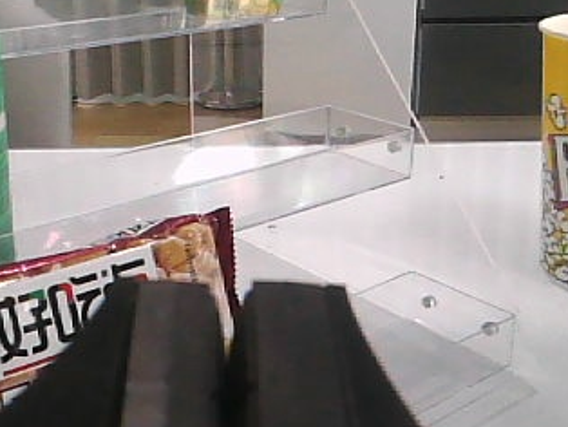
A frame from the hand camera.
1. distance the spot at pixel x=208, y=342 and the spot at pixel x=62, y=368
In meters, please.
0.017m
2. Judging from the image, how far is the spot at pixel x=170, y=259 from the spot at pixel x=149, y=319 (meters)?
0.289m
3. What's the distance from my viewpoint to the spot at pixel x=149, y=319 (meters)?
0.101m
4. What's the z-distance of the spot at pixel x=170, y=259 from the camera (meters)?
0.388m
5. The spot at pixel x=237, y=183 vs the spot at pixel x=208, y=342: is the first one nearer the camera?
no
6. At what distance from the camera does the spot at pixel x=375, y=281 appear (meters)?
0.644m
